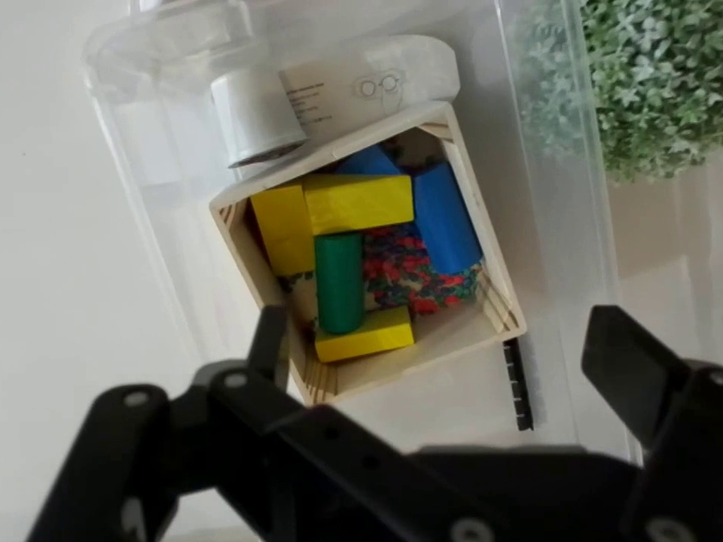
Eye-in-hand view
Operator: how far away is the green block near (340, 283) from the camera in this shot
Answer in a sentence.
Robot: The depth at the green block near (340, 283) is 33.1 cm.
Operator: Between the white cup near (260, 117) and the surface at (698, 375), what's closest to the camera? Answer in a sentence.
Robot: In the depth comparison of the white cup near (260, 117) and the surface at (698, 375), the closer one is the surface at (698, 375).
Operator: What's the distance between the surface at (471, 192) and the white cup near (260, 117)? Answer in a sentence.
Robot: Measured in 3D, the distance from the surface at (471, 192) to the white cup near (260, 117) is 11.7 cm.
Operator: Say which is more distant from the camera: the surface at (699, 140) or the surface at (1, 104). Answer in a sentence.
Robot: Of the two, the surface at (699, 140) and the surface at (1, 104), the farther is the surface at (1, 104).
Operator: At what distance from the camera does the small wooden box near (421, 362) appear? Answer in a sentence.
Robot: The camera sees the small wooden box near (421, 362) at a depth of 31.8 cm.
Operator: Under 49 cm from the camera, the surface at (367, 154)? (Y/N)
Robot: Y.
